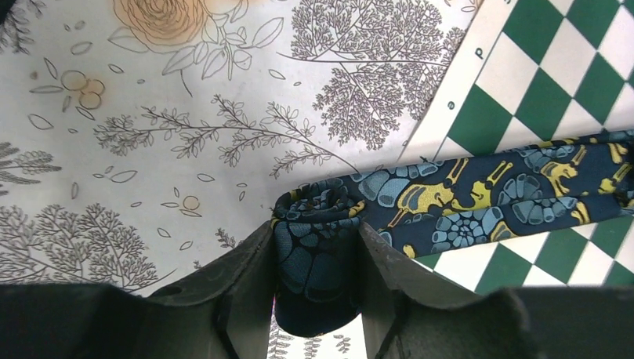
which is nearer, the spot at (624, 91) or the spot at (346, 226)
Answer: The spot at (346, 226)
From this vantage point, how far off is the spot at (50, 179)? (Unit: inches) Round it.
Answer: 6 inches
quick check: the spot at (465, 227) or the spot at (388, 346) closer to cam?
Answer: The spot at (388, 346)
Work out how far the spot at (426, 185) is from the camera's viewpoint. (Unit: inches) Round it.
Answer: 7 inches
